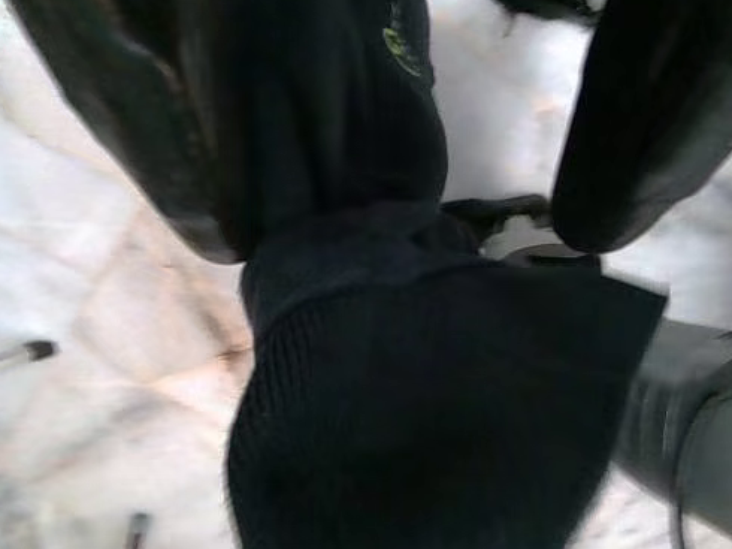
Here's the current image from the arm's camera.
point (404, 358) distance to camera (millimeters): 78
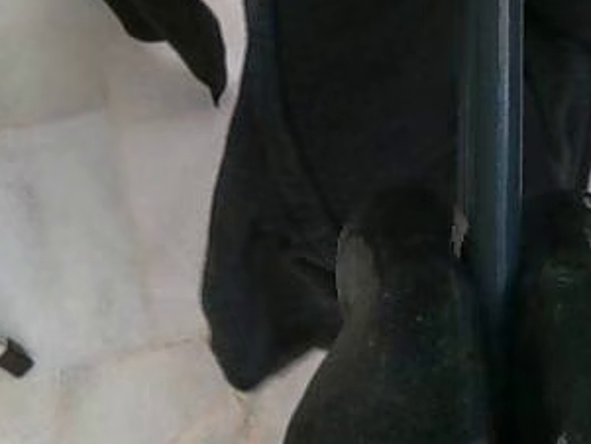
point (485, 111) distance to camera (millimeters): 82
